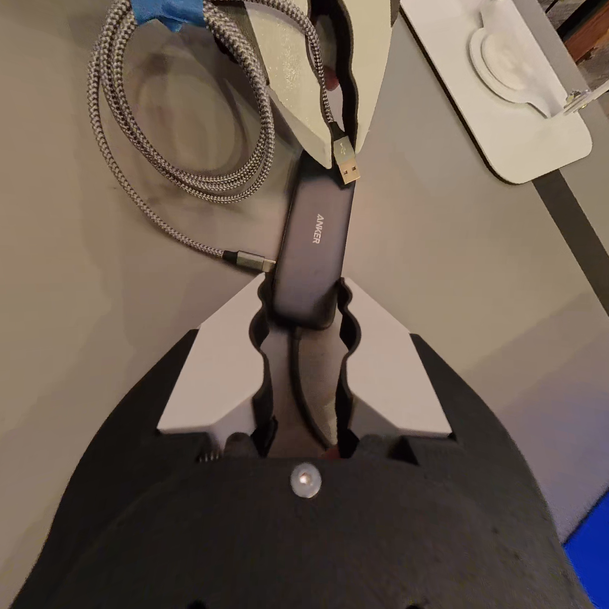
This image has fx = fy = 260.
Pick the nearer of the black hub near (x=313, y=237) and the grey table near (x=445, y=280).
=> the black hub
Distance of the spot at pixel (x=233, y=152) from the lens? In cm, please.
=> 16 centimetres
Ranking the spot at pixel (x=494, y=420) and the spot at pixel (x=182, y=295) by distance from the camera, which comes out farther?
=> the spot at pixel (x=182, y=295)
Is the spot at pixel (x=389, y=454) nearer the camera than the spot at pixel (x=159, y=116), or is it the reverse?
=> the spot at pixel (x=389, y=454)
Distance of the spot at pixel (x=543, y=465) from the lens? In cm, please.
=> 18 centimetres
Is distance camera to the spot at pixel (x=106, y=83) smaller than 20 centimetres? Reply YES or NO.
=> YES
